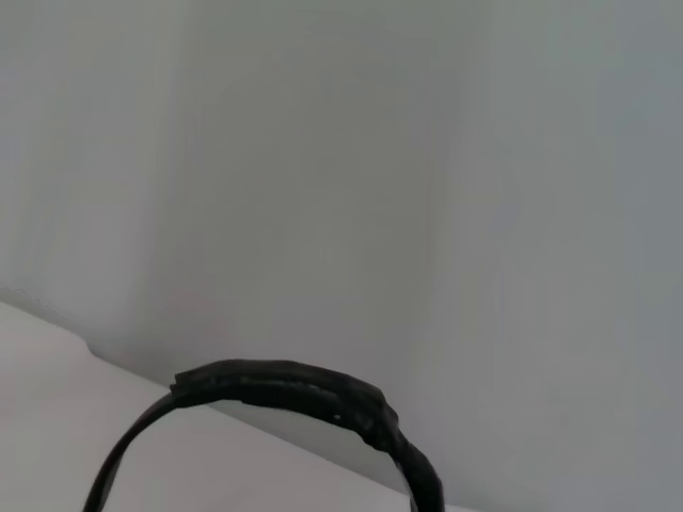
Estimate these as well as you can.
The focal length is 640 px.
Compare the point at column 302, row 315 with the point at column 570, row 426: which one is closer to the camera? the point at column 570, row 426
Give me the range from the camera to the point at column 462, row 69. ~44.2 centimeters
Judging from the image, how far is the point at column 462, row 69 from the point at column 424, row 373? ~21.7 centimeters
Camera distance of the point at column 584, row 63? ~40.2 centimeters
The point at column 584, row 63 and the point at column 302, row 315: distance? ~27.2 centimeters
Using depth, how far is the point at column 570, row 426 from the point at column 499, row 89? ~22.8 centimeters
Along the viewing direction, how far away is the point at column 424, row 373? ~47.4 centimeters
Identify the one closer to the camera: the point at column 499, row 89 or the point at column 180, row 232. the point at column 499, row 89
